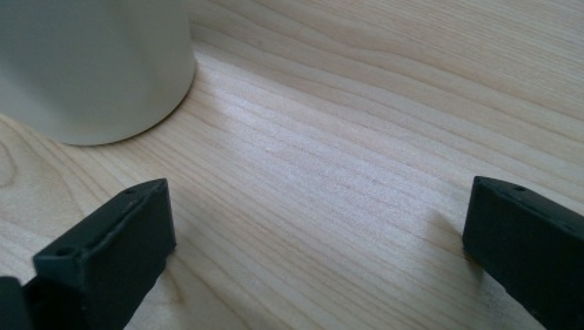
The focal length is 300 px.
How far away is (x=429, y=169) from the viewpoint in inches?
4.28

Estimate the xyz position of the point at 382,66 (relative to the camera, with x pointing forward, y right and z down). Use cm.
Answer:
(13.1, 4.0, -4.3)

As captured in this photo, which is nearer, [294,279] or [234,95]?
[294,279]

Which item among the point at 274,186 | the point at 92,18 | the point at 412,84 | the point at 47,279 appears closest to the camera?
the point at 47,279

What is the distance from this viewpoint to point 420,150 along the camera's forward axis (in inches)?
4.42

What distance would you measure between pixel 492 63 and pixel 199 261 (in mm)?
146

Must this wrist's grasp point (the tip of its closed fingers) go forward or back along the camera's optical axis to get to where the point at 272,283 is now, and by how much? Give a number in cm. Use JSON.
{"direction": "back", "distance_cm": 2.1}

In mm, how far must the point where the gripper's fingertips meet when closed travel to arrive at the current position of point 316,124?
23

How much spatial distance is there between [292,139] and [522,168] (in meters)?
0.085

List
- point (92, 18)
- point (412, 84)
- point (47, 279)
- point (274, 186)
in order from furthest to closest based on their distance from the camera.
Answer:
point (412, 84) > point (274, 186) > point (92, 18) > point (47, 279)

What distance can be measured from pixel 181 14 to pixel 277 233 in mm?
82

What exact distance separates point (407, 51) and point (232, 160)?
9.3cm

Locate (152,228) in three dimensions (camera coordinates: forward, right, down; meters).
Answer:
(0.071, -0.033, 0.015)

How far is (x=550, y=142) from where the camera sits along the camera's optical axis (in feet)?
0.374

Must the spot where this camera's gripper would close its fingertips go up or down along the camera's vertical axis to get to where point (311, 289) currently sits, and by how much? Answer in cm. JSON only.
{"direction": "down", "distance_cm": 3.1}

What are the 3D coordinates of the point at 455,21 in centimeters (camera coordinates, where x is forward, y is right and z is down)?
(14.5, 8.0, -7.0)

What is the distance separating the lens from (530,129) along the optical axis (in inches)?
4.59

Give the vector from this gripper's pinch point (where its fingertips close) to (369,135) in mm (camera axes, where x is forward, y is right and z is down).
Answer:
(3, 21, -18)

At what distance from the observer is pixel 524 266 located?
0.213ft

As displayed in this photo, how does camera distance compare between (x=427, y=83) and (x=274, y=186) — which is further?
(x=427, y=83)

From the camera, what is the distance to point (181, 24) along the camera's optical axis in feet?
0.341

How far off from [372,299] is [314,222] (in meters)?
0.029

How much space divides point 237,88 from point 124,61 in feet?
0.154

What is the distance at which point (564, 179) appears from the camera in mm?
107

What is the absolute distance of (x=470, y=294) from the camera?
0.295 ft

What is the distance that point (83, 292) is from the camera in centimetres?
5.1

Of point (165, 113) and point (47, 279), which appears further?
point (165, 113)
